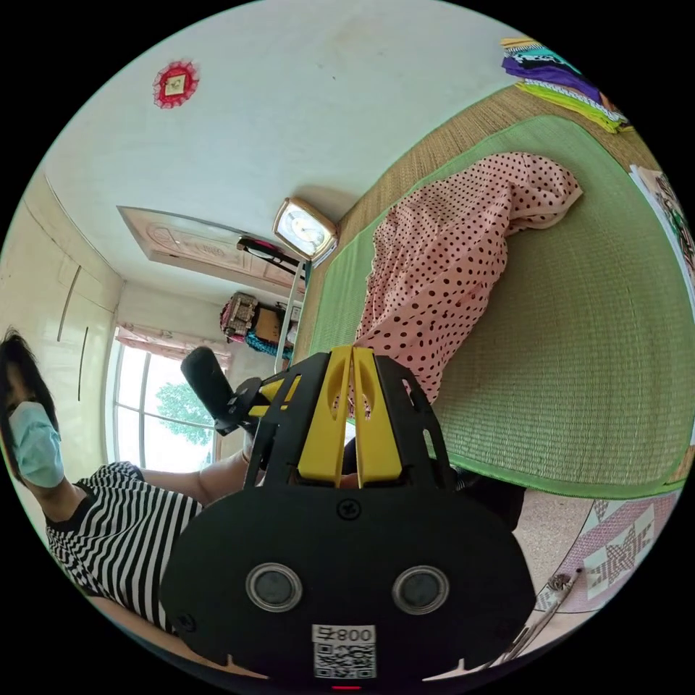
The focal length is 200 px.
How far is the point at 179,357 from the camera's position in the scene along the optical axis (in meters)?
2.521

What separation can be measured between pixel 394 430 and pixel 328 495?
0.035 meters

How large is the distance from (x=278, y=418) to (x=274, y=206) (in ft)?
4.031

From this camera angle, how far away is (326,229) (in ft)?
2.927

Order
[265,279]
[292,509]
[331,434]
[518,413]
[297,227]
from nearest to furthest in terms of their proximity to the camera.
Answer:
[292,509] → [331,434] → [518,413] → [297,227] → [265,279]

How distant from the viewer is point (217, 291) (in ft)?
7.388

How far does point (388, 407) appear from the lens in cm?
8.0

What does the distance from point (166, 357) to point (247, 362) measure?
55.56 inches

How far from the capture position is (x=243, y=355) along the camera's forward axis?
116.16 inches

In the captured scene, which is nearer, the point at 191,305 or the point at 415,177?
the point at 415,177

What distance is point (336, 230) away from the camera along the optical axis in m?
0.907

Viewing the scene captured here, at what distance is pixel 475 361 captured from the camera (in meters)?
0.241

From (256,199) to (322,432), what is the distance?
4.099 ft

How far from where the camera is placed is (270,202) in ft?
2.835

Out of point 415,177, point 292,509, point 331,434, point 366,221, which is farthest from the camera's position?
point 366,221

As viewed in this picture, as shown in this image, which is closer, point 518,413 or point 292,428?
point 292,428

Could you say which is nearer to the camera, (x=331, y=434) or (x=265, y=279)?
(x=331, y=434)

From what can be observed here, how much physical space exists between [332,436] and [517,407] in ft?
0.762

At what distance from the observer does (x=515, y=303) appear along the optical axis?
20.6 centimetres

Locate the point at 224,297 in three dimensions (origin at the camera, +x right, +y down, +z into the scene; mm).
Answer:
(-1750, -765, 2467)

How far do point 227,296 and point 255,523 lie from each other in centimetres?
296.4

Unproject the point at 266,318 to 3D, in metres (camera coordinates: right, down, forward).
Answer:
(-1.046, -0.421, 2.385)

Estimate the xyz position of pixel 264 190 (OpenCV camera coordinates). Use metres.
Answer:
(-0.429, -0.817, 0.774)
